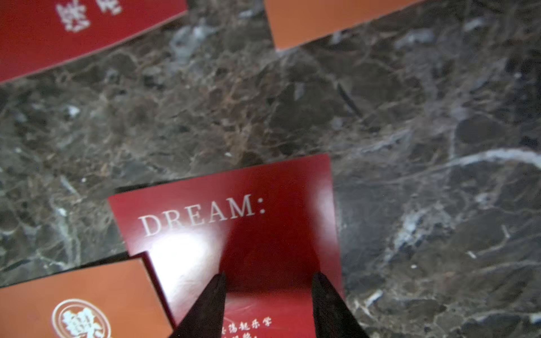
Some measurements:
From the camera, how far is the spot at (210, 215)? ~8.8 centimetres
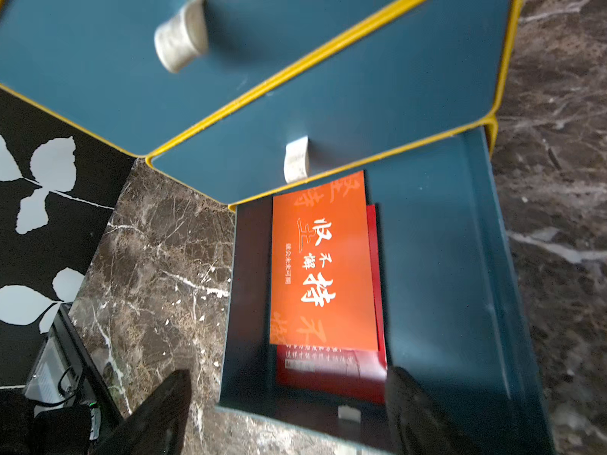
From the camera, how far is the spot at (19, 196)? ~43.1 centimetres
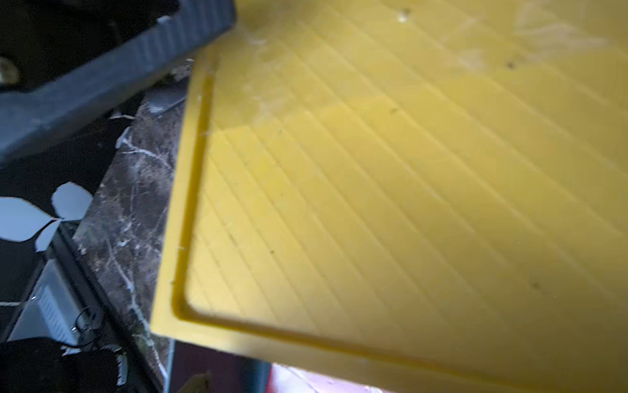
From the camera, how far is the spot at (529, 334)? ~7.2 centimetres
